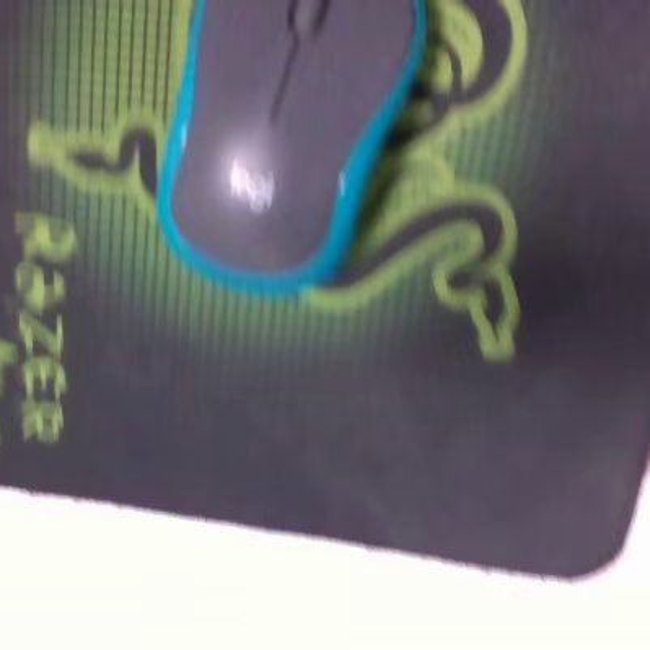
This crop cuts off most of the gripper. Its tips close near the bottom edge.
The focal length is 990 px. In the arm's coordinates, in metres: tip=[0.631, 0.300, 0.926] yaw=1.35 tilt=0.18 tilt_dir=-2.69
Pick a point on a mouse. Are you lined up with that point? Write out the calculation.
Mouse: pixel (295, 85)
Going straight down, the gripper lands at: (332, 344)
Error right in the picture ≈ -0.008 m
Error up in the picture ≈ 0.072 m
Picture right, in the arm's axes = (cos(yaw), sin(yaw)) = (cos(1.35), sin(1.35)) = (0.219, 0.976)
Picture up, in the arm's axes = (-sin(yaw), cos(yaw)) = (-0.976, 0.219)
Move = error right × picture right + error up × picture up = -0.008 × (0.219, 0.976) + 0.072 × (-0.976, 0.219) = (-0.072, 0.008) m
New position = tip + move = (0.631, 0.300) + (-0.072, 0.008) = (0.559, 0.308) m
Length of the move = √((-0.072)² + 0.008²) = 0.072 m
Lined up (within 0.02 m)? 0.072 ≥ 0.02, so no
